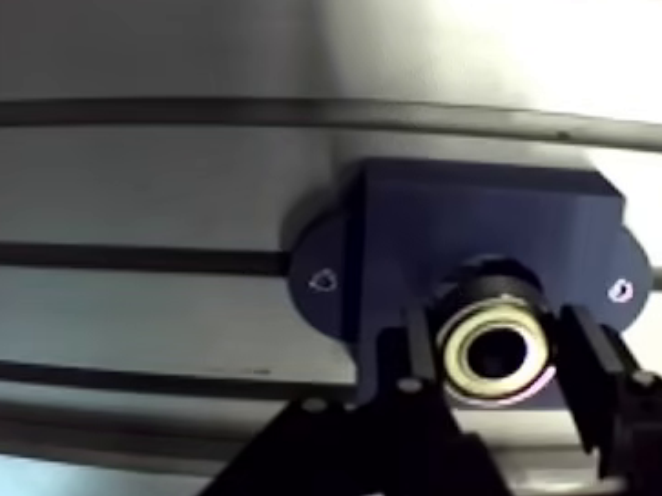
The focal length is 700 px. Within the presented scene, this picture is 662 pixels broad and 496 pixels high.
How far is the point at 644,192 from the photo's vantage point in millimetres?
211

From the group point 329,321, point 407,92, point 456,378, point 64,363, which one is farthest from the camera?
point 64,363

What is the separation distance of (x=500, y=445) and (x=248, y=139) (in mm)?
148

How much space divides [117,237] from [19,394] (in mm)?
86

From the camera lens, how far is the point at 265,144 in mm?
209

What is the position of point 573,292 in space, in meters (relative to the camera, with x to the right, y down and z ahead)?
(0.072, 0.013, 0.199)

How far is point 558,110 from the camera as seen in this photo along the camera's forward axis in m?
0.201

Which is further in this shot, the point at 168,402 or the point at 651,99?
the point at 168,402

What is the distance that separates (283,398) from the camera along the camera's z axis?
0.250 metres

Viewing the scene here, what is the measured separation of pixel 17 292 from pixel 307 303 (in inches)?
4.18

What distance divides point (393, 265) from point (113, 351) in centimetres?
11.0

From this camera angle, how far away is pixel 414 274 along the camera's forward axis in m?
0.198

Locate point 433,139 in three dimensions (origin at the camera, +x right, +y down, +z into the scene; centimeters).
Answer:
(3.0, -3.3, 20.8)

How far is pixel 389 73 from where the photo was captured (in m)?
0.199

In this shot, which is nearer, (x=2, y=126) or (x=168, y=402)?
(x=2, y=126)

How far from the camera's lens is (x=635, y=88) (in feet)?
0.646

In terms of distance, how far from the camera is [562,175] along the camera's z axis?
0.200 meters
